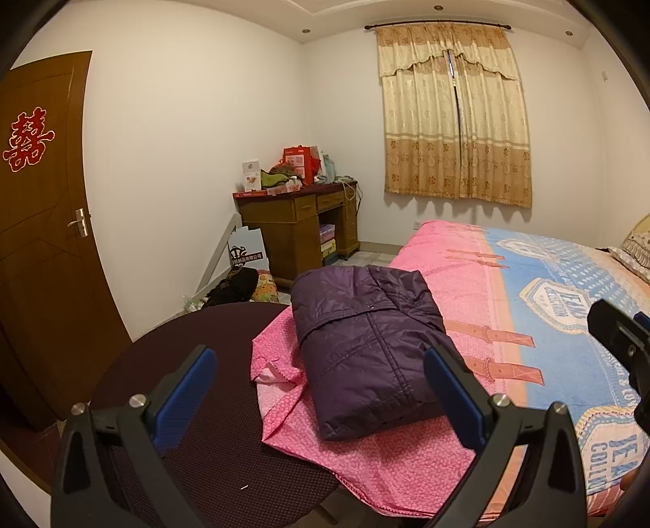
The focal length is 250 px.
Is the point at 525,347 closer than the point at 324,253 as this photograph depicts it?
Yes

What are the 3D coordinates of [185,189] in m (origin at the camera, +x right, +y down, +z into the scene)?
(-0.884, -0.596, 1.462)

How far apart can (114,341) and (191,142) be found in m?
1.380

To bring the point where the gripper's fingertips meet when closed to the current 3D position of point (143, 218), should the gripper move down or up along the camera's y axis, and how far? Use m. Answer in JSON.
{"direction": "up", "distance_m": 0.405}

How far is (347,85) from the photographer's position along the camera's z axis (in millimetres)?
1947

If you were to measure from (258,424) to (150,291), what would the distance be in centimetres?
147.7

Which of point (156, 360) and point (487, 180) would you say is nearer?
point (156, 360)

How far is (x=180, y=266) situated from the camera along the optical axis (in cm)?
154.8

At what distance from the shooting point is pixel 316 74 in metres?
2.044

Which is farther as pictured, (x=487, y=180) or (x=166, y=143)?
(x=487, y=180)

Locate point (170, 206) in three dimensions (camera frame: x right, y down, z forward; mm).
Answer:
(-953, -471, 1403)

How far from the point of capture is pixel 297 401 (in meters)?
0.327

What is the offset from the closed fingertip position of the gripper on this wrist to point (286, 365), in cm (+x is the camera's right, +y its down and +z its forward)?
(-4.5, 10.1, 24.1)

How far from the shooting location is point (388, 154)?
204.0cm

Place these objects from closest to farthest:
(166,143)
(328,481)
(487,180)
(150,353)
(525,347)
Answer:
(328,481)
(525,347)
(150,353)
(166,143)
(487,180)

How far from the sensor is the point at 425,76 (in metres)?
1.509

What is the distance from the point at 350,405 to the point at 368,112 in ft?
8.182

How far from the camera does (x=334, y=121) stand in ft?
7.234

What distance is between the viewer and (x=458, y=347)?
1.344 feet

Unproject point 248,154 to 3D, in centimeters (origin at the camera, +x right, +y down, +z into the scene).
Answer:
(-55.2, -101.1, 182.3)

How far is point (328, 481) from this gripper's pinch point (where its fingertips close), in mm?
213

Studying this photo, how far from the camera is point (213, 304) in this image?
150.3 centimetres

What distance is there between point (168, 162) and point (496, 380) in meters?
1.857

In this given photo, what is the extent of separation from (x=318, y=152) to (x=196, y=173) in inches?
46.50

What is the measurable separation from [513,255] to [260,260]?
1640 millimetres

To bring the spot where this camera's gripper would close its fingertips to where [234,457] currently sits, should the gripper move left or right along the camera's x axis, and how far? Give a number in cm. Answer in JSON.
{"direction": "left", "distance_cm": 10.4}

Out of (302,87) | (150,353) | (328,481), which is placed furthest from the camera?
(302,87)
